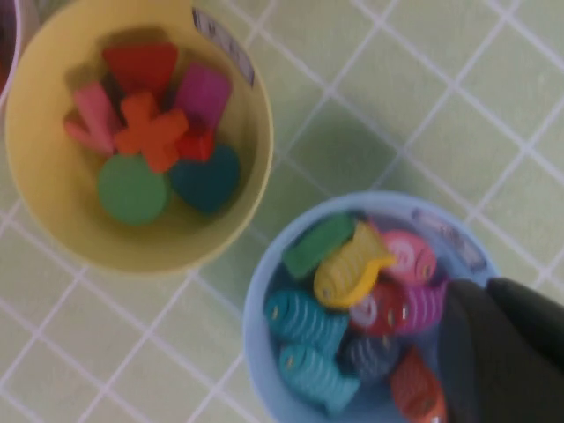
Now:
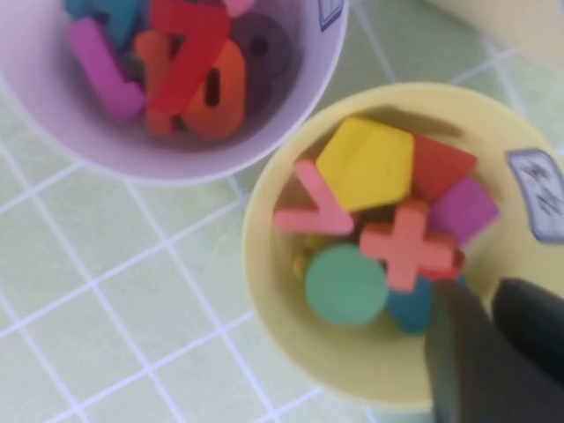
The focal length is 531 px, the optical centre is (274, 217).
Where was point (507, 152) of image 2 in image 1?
[193, 25]
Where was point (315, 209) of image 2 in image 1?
[88, 131]
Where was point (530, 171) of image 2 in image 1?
[210, 30]
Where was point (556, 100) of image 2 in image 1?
out of view
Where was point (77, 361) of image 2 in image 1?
out of view
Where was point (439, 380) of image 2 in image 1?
on the gripper
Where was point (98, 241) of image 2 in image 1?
out of view
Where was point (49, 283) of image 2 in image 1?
out of view
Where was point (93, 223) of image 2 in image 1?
out of view
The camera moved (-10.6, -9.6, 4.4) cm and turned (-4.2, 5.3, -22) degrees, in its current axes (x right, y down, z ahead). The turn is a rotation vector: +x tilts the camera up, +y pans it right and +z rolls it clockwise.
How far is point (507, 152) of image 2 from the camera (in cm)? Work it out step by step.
Match in image 1: (193, 25)
Lens distortion: small
Corrected for the turn = (193, 25) rotated by (4.2, -5.3, 22) degrees = (229, -49)
Disparity in x = 229 - 507 = -278 px
Pixels from centre = 229 - 274 = -45 px
Depth = (focal length * move right - pixels from centre * move ahead) / disparity = (531 * (-10.6) - (-45) * 4.4) / (-278) = (-5628.6 - (-198)) / (-278) = -5430.6 / (-278) = 19.5 cm
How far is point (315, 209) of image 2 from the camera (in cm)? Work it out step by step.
Match in image 1: (88, 131)
Lens distortion: small
Corrected for the turn = (88, 131) rotated by (4.2, -5.3, 22) degrees = (84, 11)
Disparity in x = 84 - 315 = -231 px
Pixels from centre = 84 - 274 = -190 px
Depth = (focal length * move right - pixels from centre * move ahead) / disparity = (531 * (-10.6) - (-190) * 4.4) / (-231) = (-5628.6 - (-836)) / (-231) = -4792.6 / (-231) = 20.7 cm
